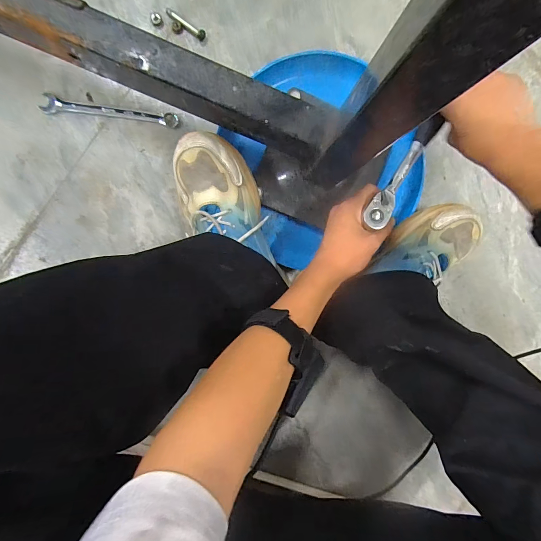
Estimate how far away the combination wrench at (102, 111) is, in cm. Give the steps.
Edge pixels: (46, 104), (181, 125)
Real size across the view ≈ 19.0 cm
Size in the image = √((181 − 46)² + (125 − 104)²) = 137 px
Focal length ≈ 320 px
Depth = focal length × real size / size in the image = 320 × 19.0 / 137 = 44.4 cm
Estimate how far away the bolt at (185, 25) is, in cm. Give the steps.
Edge pixels: (165, 11), (206, 37)
Real size across the view ≈ 6.7 cm
Size in the image = √((206 − 165)² + (37 − 11)²) = 49 px
Depth = focal length × real size / size in the image = 320 × 6.7 / 49 = 43.8 cm
